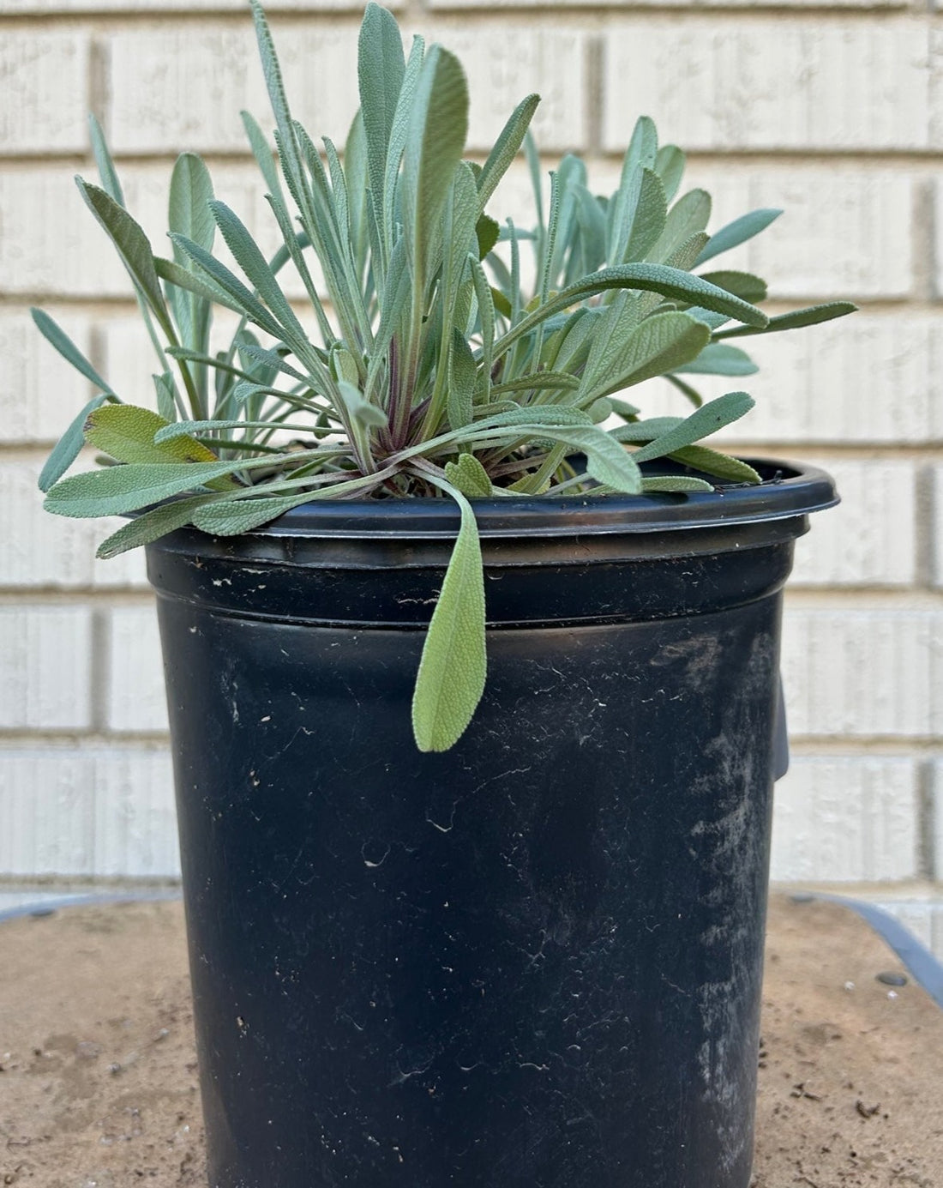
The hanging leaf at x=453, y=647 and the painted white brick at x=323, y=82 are 54 cm apart.
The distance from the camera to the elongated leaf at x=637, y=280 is 42 cm.
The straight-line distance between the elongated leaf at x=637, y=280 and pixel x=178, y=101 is 51 cm.
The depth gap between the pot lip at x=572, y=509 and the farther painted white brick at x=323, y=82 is 44 cm.
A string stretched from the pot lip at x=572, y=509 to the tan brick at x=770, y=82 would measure 51 cm.
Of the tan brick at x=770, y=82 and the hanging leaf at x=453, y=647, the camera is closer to the hanging leaf.
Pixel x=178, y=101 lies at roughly 86 cm from the camera.
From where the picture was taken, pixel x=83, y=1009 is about 65 cm away.
